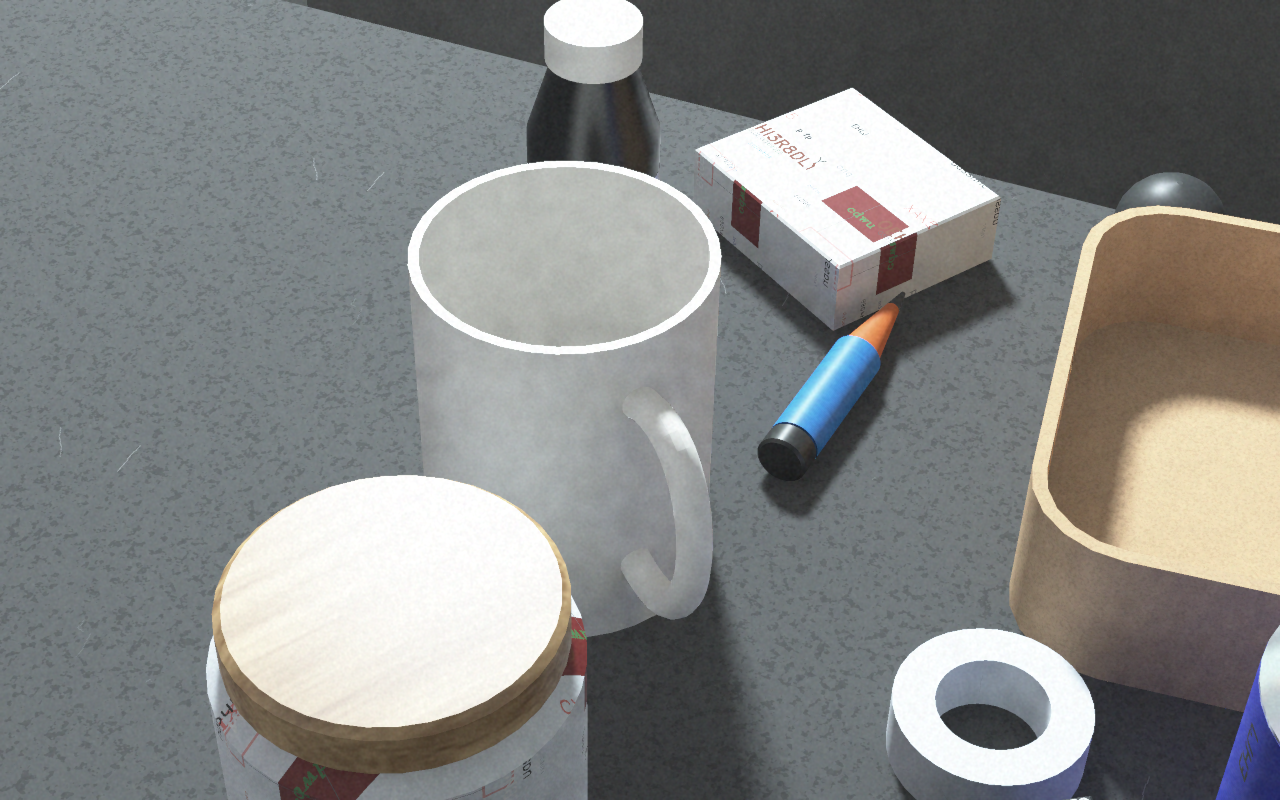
Judge whether the marker at (827, 397) lies more than 50 cm away from the camera. True or false? True
Need to know the nearer one: the jar at (399, 651) or the mug at (577, 402). Reply in plain English. That would be the jar.
How far does the surface at (621, 458) lie from the point of view of this shot? Reply in plain English. The camera is 57.3 cm from the surface at (621, 458).
Checking: how far is the surface at (1259, 371) from my camera right now? Reply in plain English. Estimated at 70.7 cm.
What's the z-distance of the surface at (581, 278) from the camera? Reply in plain English. Close to 63.3 cm.
delta depth the surface at (1075, 475) vs the surface at (342, 641)? Reply in plain English. I'd say 21.5 cm.
